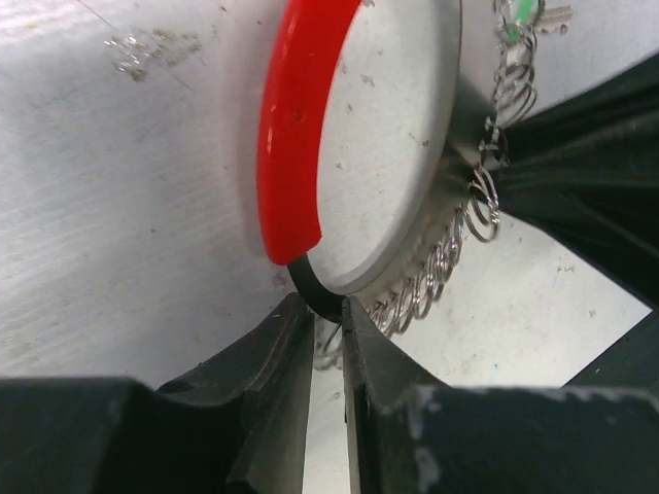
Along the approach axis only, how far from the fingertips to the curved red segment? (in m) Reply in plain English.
About 0.042 m.
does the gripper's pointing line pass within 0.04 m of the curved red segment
No.
